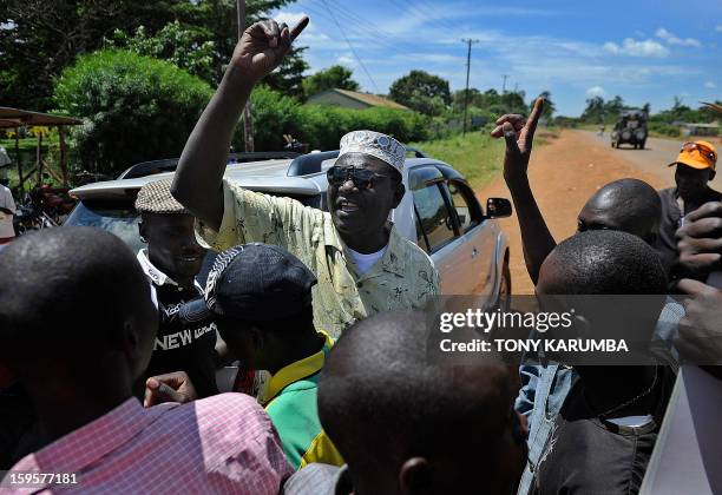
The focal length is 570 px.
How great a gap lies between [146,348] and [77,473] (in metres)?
0.26

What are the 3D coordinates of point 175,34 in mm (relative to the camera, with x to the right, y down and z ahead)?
(-5993, -6868, 18297)

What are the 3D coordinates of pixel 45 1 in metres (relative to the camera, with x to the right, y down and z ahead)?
(-11.72, -9.13, 21.06)

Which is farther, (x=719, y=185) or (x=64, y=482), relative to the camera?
(x=719, y=185)

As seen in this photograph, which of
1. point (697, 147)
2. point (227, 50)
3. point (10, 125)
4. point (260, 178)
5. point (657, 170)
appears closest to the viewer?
point (260, 178)

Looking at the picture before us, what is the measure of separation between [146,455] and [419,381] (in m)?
0.55

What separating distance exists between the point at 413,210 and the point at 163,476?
2.91m

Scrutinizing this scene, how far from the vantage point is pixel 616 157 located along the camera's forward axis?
94.9 ft

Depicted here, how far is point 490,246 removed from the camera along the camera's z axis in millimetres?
5465

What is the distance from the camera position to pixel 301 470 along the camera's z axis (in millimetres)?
1179

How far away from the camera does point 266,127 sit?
20156mm

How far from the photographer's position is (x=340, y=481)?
109cm

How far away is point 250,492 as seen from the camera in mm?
1124

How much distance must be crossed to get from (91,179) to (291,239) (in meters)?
9.53

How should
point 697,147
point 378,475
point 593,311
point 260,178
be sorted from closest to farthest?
point 378,475 → point 593,311 → point 260,178 → point 697,147

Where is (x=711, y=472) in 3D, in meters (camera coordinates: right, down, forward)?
(0.65, 0.42, 1.05)

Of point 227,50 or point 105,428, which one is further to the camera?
point 227,50

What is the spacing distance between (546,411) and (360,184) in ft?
3.82

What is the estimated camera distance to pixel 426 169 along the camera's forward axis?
4.38 meters

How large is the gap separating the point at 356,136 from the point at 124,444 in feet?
5.65

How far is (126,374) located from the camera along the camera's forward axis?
1115mm

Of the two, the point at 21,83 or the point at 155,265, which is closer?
the point at 155,265

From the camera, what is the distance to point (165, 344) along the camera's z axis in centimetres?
216
